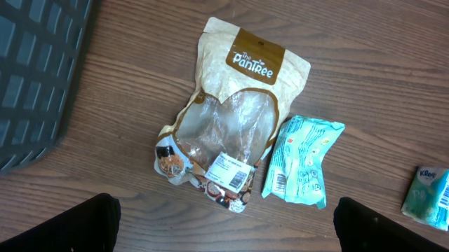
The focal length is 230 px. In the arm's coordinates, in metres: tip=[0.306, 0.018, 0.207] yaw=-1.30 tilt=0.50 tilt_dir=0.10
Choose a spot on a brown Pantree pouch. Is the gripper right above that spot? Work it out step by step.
Brown Pantree pouch: at (238, 105)
Spot straight below the gripper: (210, 159)
Gap right in the picture ≈ 0.033 m
Gap up in the picture ≈ 0.068 m
Picture right, in the arm's axes = (cos(yaw), sin(yaw)) = (cos(-1.30), sin(-1.30)) = (0.267, -0.964)
Picture up, in the arm's axes = (-sin(yaw), cos(yaw)) = (0.964, 0.267)
Move = gap right × picture right + gap up × picture up = 0.033 × (0.267, -0.964) + 0.068 × (0.964, 0.267) = (0.074, -0.014) m
Goal = tip + move = (0.306, 0.018) + (0.074, -0.014) = (0.380, 0.004) m
Length of the move = √(0.074² + (-0.014)²) = 0.075 m
Lined up (within 0.02 m)? 0.075 ≥ 0.02, so no
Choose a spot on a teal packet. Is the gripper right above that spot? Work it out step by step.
Teal packet: at (302, 161)
Spot straight below the gripper: (210, 159)
Gap right in the picture ≈ 0.118 m
Gap up in the picture ≈ -0.002 m
Picture right, in the arm's axes = (cos(yaw), sin(yaw)) = (cos(-1.30), sin(-1.30)) = (0.267, -0.964)
Picture up, in the arm's axes = (-sin(yaw), cos(yaw)) = (0.964, 0.267)
Move = gap right × picture right + gap up × picture up = 0.118 × (0.267, -0.964) + (-0.002) × (0.964, 0.267) = (0.030, -0.114) m
Goal = tip + move = (0.306, 0.018) + (0.030, -0.114) = (0.336, -0.096) m
Length of the move = √(0.030² + (-0.114)²) = 0.118 m
Lined up (within 0.02 m)? 0.118 ≥ 0.02, so no
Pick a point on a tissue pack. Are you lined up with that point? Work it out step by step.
Tissue pack: at (427, 197)
Spot straight below the gripper: (210, 159)
Gap right in the picture ≈ 0.287 m
Gap up in the picture ≈ -0.049 m
Picture right, in the arm's axes = (cos(yaw), sin(yaw)) = (cos(-1.30), sin(-1.30)) = (0.267, -0.964)
Picture up, in the arm's axes = (-sin(yaw), cos(yaw)) = (0.964, 0.267)
Move = gap right × picture right + gap up × picture up = 0.287 × (0.267, -0.964) + (-0.049) × (0.964, 0.267) = (0.029, -0.290) m
Goal = tip + move = (0.306, 0.018) + (0.029, -0.290) = (0.335, -0.272) m
Length of the move = √(0.029² + (-0.290)²) = 0.291 m
Lined up (within 0.02 m)? 0.291 ≥ 0.02, so no
